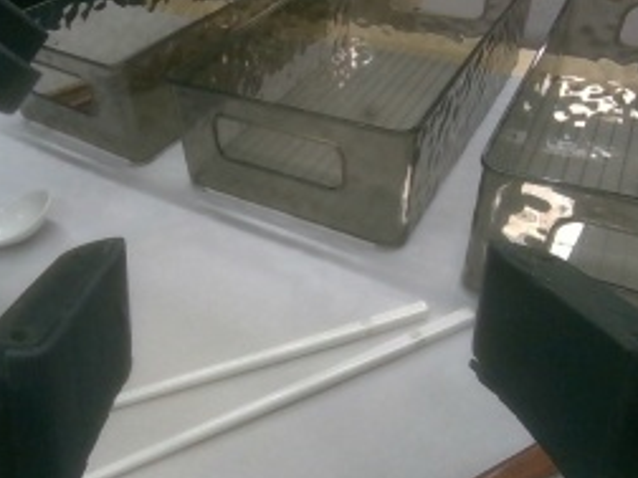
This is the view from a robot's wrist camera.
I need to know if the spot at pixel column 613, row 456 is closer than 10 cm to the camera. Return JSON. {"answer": true}
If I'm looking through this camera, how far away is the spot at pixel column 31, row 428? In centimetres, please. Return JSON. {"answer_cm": 6.5}
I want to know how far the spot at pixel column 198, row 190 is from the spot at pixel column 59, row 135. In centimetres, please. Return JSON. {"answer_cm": 14.7}
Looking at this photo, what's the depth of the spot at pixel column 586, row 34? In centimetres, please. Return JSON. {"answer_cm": 43.0}
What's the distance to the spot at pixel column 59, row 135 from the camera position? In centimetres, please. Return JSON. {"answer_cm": 41.6}
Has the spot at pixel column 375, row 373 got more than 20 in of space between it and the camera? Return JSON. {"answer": false}
